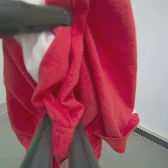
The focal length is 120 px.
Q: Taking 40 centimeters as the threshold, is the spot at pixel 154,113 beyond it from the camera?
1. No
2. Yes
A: 2. Yes
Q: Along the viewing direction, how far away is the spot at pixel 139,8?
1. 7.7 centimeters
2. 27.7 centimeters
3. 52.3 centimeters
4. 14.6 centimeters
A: 3. 52.3 centimeters
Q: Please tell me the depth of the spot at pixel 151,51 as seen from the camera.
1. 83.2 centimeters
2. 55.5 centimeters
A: 2. 55.5 centimeters
